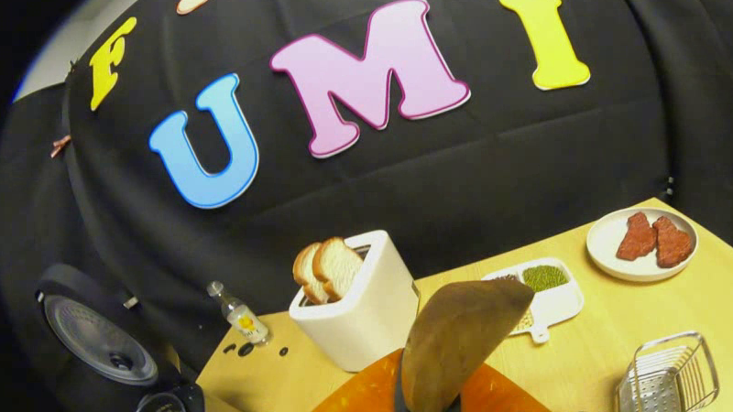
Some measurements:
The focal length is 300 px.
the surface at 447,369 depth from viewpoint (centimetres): 8
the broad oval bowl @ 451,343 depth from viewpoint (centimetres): 8
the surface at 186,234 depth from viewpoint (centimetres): 68
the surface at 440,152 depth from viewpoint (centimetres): 58
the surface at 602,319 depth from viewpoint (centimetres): 27
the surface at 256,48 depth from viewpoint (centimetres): 54
